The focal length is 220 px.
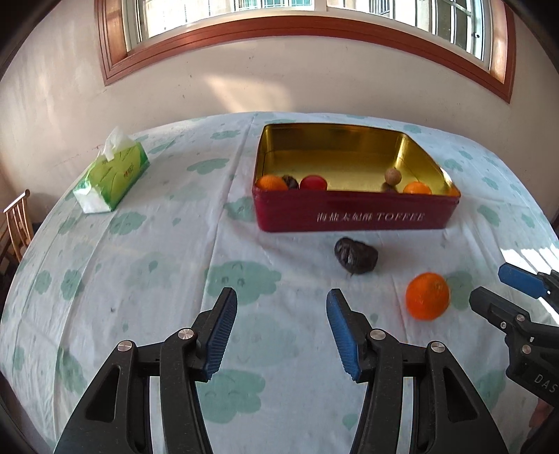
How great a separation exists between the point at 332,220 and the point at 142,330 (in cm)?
20.6

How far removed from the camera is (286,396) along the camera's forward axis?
0.119m

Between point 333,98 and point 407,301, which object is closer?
point 407,301

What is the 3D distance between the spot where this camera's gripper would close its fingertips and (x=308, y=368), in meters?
0.063

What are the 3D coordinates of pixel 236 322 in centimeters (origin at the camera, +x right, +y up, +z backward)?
(-3.5, -6.8, -15.7)

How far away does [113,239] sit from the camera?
22.0 centimetres

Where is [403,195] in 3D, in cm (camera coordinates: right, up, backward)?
(11.6, 3.9, -17.7)

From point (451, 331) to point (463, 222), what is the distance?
0.541 feet

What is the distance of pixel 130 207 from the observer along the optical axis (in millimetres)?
260

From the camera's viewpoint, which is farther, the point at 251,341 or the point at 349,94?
the point at 349,94

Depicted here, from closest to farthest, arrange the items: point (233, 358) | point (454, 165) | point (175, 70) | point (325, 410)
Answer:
1. point (325, 410)
2. point (233, 358)
3. point (454, 165)
4. point (175, 70)

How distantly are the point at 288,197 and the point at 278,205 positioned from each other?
0.012m

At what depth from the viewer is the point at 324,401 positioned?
0.114 meters

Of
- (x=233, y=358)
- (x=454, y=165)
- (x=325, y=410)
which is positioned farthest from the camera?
(x=454, y=165)

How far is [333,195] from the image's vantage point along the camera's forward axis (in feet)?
0.591

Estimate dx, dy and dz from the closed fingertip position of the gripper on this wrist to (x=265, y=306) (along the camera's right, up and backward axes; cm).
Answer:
(-1.2, -2.1, -3.6)

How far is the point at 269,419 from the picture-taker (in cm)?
10.7

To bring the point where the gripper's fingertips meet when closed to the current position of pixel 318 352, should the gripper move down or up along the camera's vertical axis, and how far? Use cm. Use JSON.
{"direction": "down", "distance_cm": 5.0}

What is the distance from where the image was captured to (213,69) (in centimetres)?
47.3

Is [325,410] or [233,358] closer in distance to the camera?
[325,410]

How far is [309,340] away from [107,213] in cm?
33.5

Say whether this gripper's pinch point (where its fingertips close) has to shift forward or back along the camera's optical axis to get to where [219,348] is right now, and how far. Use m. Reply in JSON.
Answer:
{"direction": "back", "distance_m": 0.053}

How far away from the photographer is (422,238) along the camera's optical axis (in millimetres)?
204

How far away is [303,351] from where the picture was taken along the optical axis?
0.462 feet

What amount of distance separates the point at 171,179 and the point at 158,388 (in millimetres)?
287

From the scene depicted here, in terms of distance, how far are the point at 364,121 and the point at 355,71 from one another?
19.7cm

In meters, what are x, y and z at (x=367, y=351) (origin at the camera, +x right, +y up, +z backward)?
(0.032, -0.042, -0.066)
